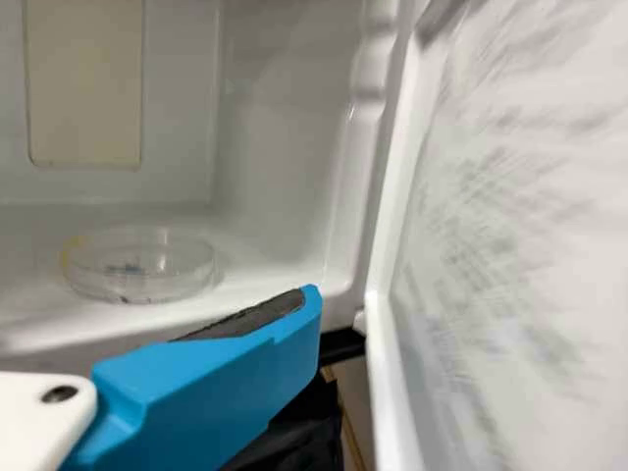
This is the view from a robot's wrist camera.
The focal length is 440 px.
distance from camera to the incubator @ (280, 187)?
387 mm
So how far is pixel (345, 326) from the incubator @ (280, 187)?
137 mm
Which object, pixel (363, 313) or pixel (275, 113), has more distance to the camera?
pixel (275, 113)
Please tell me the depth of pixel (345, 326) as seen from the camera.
321 mm
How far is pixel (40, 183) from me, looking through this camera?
410 mm
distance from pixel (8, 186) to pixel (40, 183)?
25 mm
